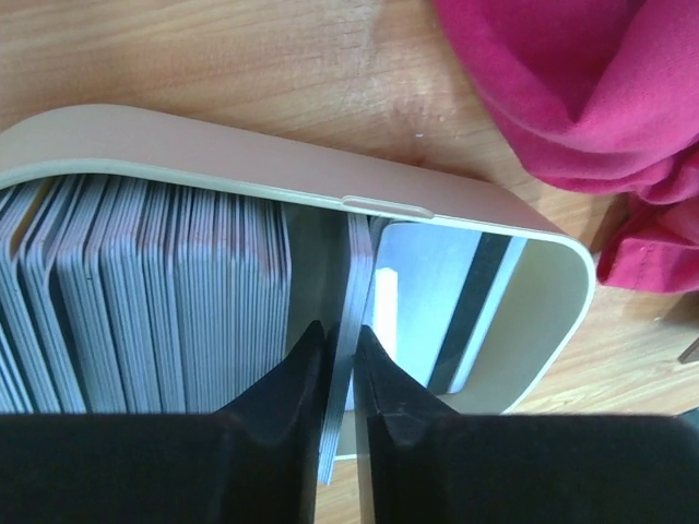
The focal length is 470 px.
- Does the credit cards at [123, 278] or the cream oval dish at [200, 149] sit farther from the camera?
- The cream oval dish.
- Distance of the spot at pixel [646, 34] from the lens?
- 0.095m.
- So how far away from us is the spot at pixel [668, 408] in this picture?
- 0.368m.
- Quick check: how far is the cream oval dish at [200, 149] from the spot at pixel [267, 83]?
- 0.035m.
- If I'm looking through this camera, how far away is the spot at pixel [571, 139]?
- 0.102m.
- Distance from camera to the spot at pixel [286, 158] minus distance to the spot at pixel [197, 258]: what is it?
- 0.031m.
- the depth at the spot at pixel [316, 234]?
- 0.137m.
